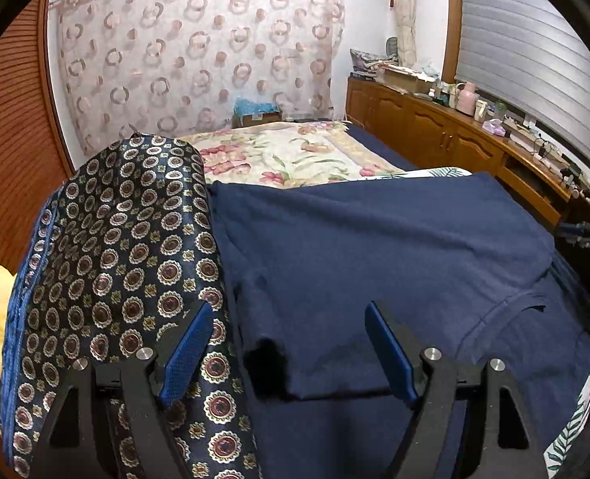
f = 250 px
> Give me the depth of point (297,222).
224 mm
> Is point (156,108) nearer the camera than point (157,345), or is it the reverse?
Point (157,345)
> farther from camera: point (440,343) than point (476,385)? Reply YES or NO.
YES
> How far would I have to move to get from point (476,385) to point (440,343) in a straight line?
116 mm
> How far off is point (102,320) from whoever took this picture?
98 mm
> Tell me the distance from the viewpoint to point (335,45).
1479 mm
